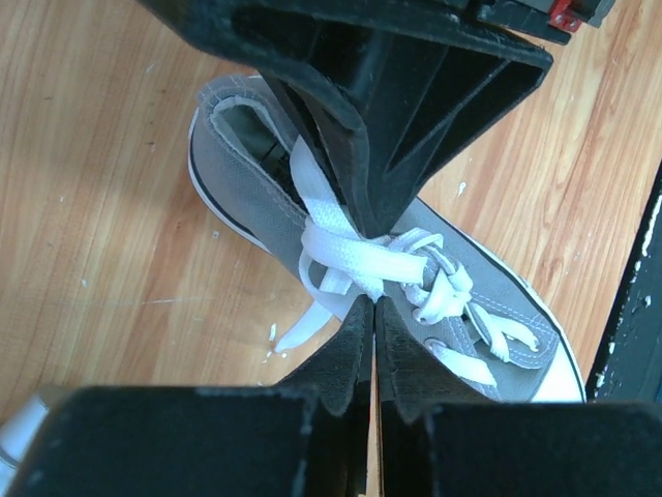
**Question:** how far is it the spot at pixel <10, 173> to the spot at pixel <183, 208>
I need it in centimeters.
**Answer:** Around 6cm, point to point.

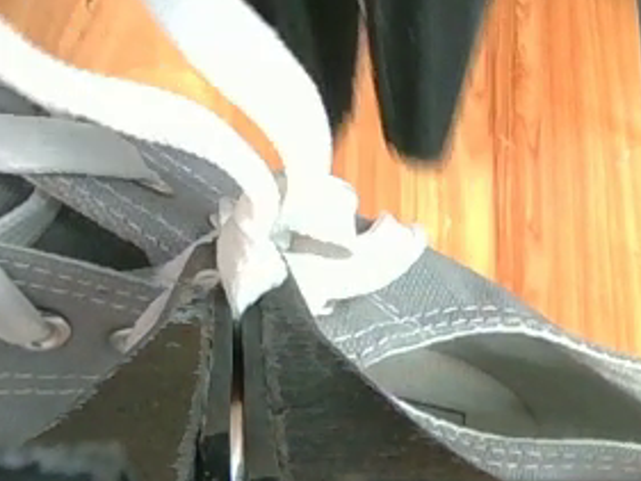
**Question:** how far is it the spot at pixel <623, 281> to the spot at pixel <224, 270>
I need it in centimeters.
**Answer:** Around 21cm, point to point.

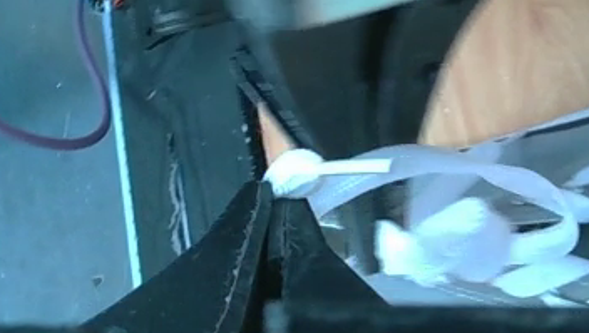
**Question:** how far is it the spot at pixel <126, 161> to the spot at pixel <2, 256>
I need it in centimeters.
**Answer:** Around 20cm, point to point.

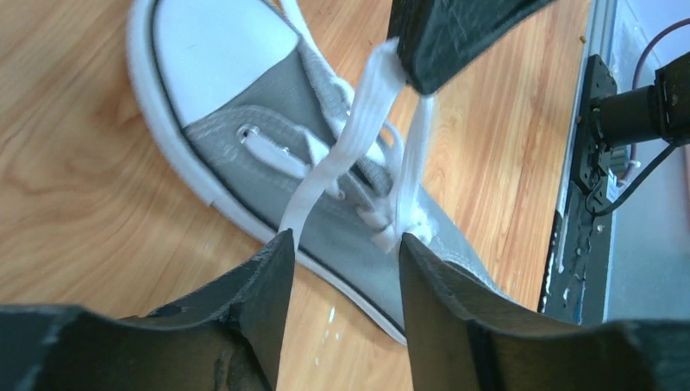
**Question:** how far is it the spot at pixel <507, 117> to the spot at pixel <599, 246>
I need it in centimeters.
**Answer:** Around 21cm, point to point.

